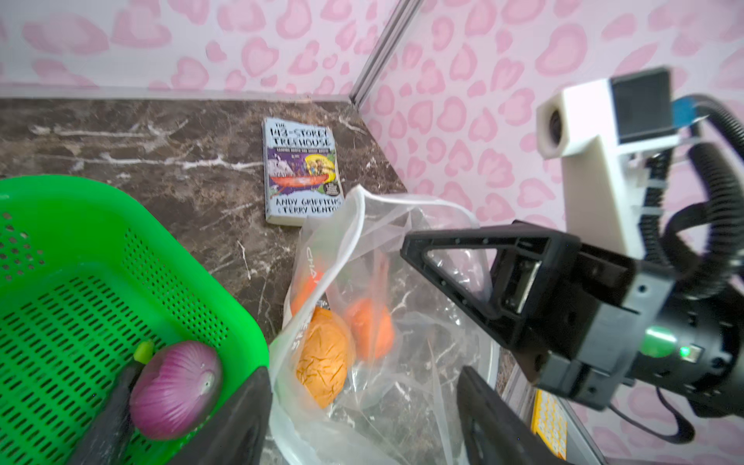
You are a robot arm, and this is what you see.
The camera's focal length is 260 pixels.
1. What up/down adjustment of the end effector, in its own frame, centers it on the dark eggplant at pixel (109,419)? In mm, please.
138mm down.
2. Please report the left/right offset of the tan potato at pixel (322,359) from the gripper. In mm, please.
37mm left.
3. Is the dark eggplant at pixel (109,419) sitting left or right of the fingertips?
Left.
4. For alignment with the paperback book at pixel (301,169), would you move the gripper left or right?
Left.
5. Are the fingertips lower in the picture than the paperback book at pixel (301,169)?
Yes.
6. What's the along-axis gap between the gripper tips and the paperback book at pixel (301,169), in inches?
Approx. 15.5in.
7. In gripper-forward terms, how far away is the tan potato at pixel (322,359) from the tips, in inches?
Approx. 4.5in.
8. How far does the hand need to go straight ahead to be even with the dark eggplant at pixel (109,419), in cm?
Approx. 6.8cm.
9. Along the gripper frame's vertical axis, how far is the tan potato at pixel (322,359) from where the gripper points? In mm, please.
129mm down.
